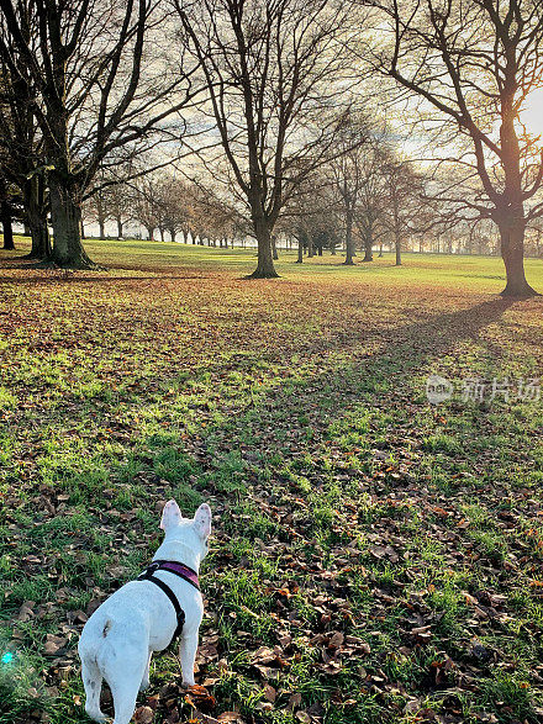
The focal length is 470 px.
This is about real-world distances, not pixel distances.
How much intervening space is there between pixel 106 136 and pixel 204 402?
15.0m

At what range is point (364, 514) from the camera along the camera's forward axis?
4981 mm

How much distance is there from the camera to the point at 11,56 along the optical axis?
57.2ft

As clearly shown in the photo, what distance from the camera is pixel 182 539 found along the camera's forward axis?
2.87 meters

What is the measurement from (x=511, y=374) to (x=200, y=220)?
29.8m

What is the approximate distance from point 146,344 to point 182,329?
221 cm

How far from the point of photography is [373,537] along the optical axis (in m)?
4.59

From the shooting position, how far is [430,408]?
8470 millimetres

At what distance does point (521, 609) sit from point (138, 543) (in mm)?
3356

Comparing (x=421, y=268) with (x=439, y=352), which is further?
(x=421, y=268)

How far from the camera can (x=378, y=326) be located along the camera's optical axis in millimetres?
16282

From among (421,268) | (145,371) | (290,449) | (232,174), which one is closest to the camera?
(290,449)

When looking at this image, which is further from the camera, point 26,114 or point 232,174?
point 232,174

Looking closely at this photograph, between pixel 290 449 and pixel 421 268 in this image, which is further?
pixel 421 268

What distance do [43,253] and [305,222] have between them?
37.9 m

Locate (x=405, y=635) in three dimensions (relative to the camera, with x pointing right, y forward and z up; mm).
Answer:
(1017, 3417, -2088)

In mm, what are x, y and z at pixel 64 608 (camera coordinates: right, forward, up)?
(-1573, 3428, -1885)

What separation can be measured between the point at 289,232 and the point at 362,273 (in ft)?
86.4

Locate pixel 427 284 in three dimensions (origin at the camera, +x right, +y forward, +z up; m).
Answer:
(11.87, 35.82, 5.80)

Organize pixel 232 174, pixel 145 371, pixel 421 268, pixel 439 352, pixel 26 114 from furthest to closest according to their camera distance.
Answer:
1. pixel 421 268
2. pixel 232 174
3. pixel 26 114
4. pixel 439 352
5. pixel 145 371

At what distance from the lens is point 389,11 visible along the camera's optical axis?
2162 cm

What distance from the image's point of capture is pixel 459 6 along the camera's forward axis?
22.0 metres

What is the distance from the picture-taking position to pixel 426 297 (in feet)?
85.1
